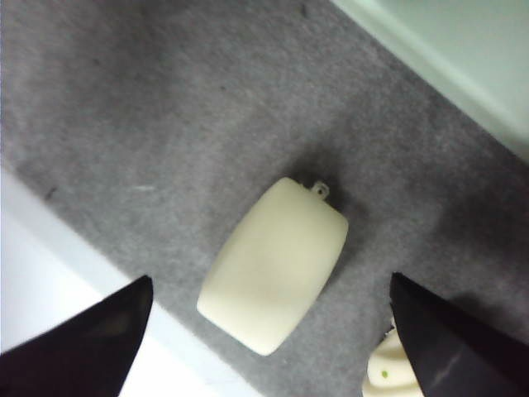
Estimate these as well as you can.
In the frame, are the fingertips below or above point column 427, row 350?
The fingertips appear above point column 427, row 350 in the frame.
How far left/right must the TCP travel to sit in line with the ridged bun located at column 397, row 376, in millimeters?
That's 45 millimeters to the right.
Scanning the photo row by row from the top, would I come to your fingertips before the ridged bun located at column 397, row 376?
Yes.
